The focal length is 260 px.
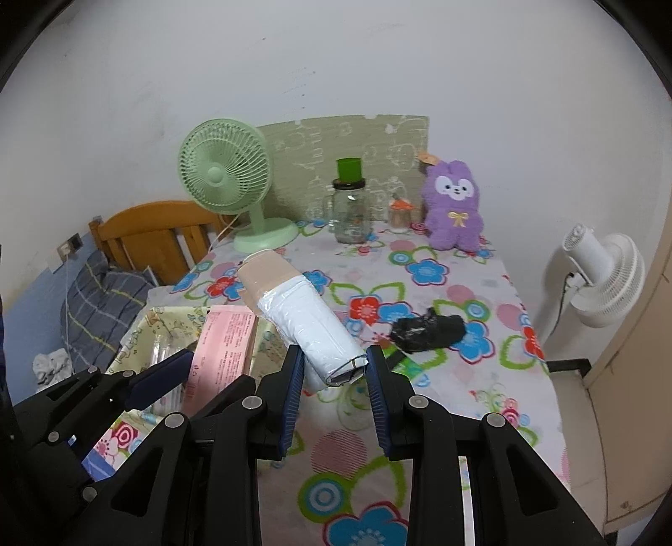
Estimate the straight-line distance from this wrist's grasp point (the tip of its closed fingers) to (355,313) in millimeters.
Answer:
273

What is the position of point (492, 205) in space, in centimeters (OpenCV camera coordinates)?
(42.5, -22.1, 57.4)

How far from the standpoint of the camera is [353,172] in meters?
0.494

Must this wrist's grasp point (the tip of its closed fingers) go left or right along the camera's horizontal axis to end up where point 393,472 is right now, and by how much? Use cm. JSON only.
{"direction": "right", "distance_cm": 5.9}

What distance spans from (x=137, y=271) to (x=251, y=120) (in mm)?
818

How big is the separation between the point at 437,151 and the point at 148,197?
99.0 cm

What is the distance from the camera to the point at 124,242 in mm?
898

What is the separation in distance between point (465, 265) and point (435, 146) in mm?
303

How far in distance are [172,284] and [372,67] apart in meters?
1.077

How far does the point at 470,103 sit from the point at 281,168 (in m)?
0.524

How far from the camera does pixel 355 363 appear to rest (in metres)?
0.109

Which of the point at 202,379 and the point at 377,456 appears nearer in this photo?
the point at 202,379

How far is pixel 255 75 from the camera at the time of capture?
47.8 centimetres

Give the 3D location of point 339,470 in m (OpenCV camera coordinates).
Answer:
(0.005, 0.185, 0.216)

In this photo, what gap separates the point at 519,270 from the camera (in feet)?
2.168

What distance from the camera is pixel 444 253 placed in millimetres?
516

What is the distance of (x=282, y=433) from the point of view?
0.228ft

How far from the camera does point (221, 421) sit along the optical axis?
6.7 centimetres

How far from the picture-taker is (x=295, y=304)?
12.9 centimetres

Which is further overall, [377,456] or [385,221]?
[385,221]

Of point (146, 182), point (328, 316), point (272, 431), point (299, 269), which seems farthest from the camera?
point (146, 182)

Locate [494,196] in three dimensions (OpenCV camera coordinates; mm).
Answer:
(426, -241, 559)

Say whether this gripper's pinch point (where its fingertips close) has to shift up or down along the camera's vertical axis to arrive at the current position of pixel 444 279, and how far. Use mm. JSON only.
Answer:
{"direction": "up", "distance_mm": 53}

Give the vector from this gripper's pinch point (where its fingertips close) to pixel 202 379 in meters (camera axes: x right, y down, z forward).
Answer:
(-0.080, 0.019, 0.005)

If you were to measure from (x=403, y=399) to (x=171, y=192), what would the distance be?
3.154 feet

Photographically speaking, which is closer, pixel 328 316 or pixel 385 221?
pixel 328 316

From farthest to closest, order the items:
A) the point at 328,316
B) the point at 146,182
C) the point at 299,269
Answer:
the point at 146,182 > the point at 299,269 > the point at 328,316
